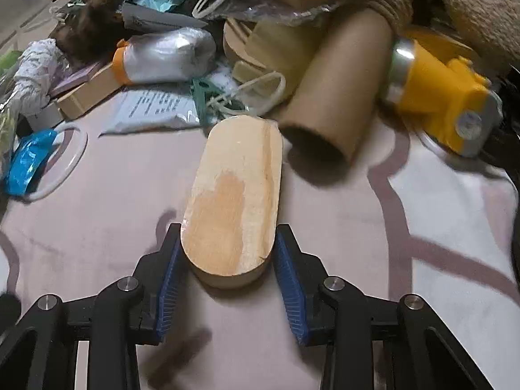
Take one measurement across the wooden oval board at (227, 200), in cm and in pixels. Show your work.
True span ≈ 3.7 cm
Edge pixels: (191, 193), (276, 210)
Apparent span = √((276 - 191)² + (210 - 193)²) = 87 px
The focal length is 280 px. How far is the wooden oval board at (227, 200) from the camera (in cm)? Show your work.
Depth = focal length × true span / apparent span = 280 × 3.7 / 87 = 11.9 cm
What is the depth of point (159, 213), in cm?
14.3
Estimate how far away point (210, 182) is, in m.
0.122
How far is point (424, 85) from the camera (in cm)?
12.7
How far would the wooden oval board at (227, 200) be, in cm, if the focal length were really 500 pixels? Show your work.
Depth = focal length × true span / apparent span = 500 × 3.7 / 87 = 21.3 cm
